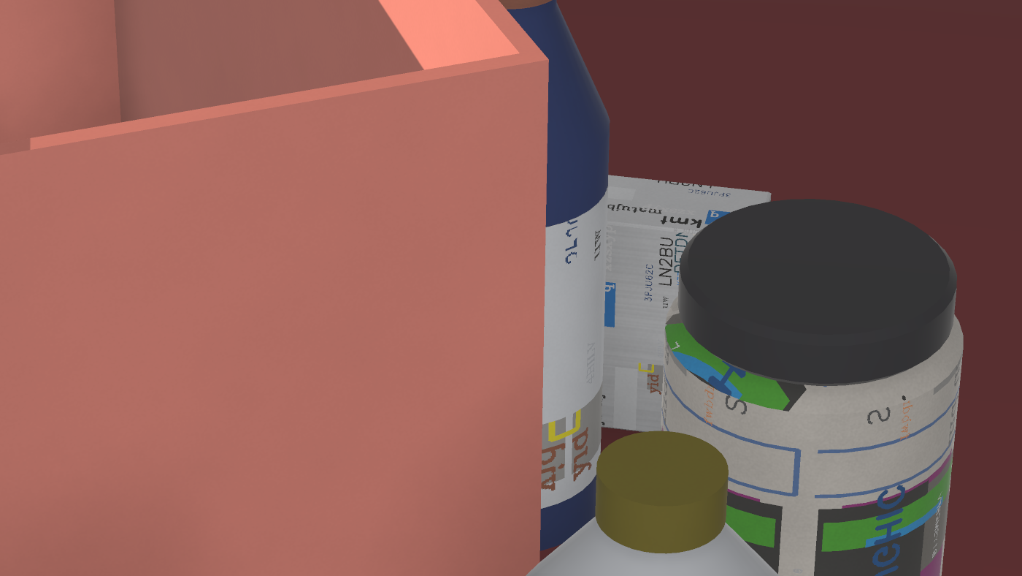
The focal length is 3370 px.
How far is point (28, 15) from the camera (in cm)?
112.8
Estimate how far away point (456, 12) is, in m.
0.797
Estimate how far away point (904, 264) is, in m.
0.852
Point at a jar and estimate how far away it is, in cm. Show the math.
Location: (821, 382)
Edge pixels: (663, 381), (958, 393)
Size in pixels = √((958 − 663)² + (393 − 381)²) = 295 px
Physical size ≈ 7.5 cm
Distance = focal length × physical size / size in pixels = 3370 × 7.5 / 295 = 85.7 cm
